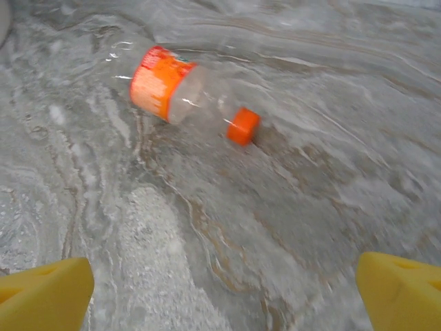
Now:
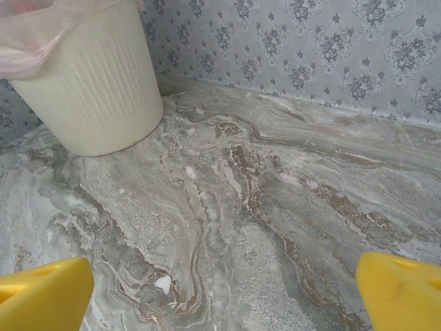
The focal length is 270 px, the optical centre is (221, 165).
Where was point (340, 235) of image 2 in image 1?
[265, 185]
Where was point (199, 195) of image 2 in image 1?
[70, 150]
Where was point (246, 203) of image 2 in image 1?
[136, 154]
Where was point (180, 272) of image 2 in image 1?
hidden
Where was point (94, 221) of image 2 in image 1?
out of view
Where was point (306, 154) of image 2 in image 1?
[221, 65]
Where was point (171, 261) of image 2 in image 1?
[33, 260]
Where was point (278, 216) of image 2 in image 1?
[181, 167]
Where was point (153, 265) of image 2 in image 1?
[7, 270]
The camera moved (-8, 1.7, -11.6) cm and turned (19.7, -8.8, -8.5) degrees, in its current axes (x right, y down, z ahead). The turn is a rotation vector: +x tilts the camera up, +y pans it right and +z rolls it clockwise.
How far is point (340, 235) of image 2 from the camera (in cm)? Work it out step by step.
In image 1: (265, 185)
Lens distortion: small
Without the rotation = (265, 185) rotated by (-19.7, 8.8, 8.5) degrees = (304, 299)
Disparity in y = 299 - 235 = 64 px
Pixels from centre = 299 - 165 = 134 px
Depth = (focal length * move down - pixels from centre * move ahead) / disparity = (270 * 1.7 - 134 * (-11.6)) / 64 = (459 - (-1554.4)) / 64 = 2013.4 / 64 = 31.5 cm
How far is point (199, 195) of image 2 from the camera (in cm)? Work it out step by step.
In image 1: (70, 150)
Lens distortion: small
Without the rotation = (70, 150) rotated by (-19.7, 8.8, 8.5) degrees = (114, 224)
Disparity in x = 114 - 199 = -85 px
Pixels from centre = 114 - 221 = -107 px
Depth = (focal length * move right - pixels from centre * move ahead) / disparity = (270 * (-8) - (-107) * (-11.6)) / (-85) = (-2160 - 1241.2) / (-85) = -3401.2 / (-85) = 40.0 cm
